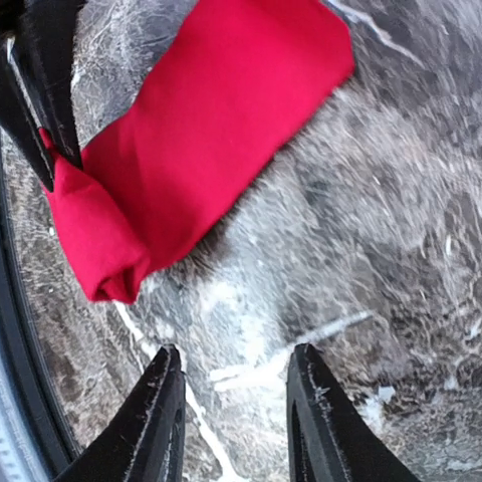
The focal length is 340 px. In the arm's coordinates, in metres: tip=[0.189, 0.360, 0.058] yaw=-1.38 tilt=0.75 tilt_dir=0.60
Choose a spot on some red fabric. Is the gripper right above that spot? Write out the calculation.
Red fabric: at (249, 67)
Spot straight below the gripper: (284, 330)
Offset right in the picture ≈ -0.010 m
Offset up in the picture ≈ 0.105 m
Picture right, in the arm's axes = (cos(yaw), sin(yaw)) = (cos(-1.38), sin(-1.38)) = (0.190, -0.982)
Picture up, in the arm's axes = (-sin(yaw), cos(yaw)) = (0.982, 0.190)
Move = offset right × picture right + offset up × picture up = -0.010 × (0.190, -0.982) + 0.105 × (0.982, 0.190) = (0.101, 0.030) m
Target = tip + move = (0.189, 0.360) + (0.101, 0.030) = (0.290, 0.390) m
Distance to move = √(0.101² + 0.030²) = 0.105 m
Lined up (within 0.02 m)? 0.105 ≥ 0.02, so no
